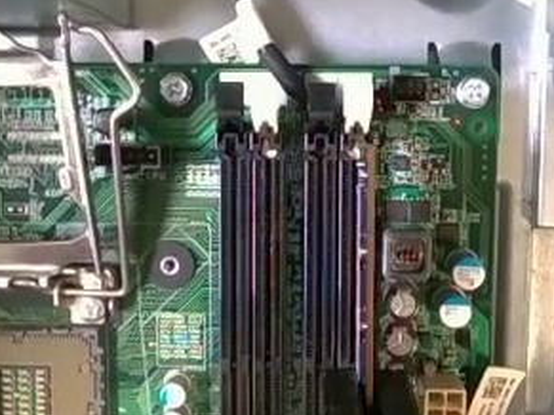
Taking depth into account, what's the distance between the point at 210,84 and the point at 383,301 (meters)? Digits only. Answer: 0.07
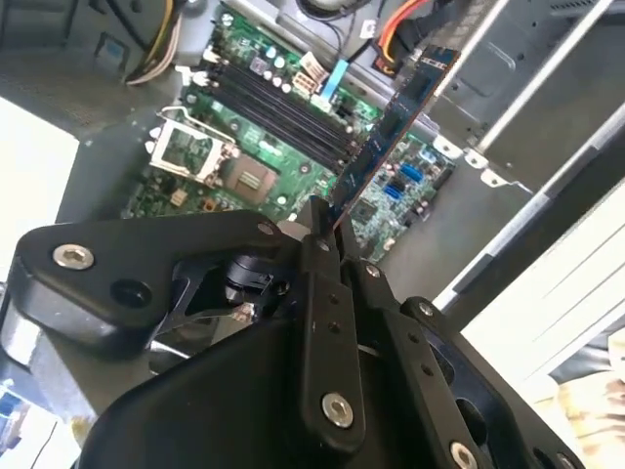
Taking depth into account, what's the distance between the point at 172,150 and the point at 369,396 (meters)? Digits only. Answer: 0.34
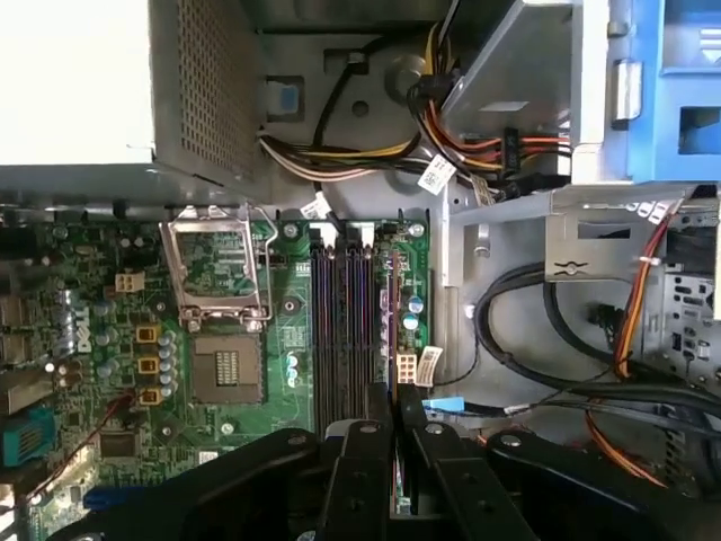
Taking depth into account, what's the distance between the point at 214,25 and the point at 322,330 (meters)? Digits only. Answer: 0.16
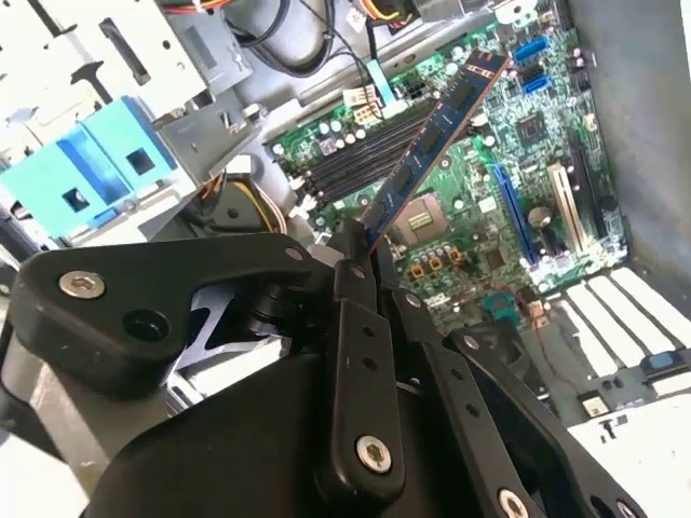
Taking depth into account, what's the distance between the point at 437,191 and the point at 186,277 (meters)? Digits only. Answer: 0.31
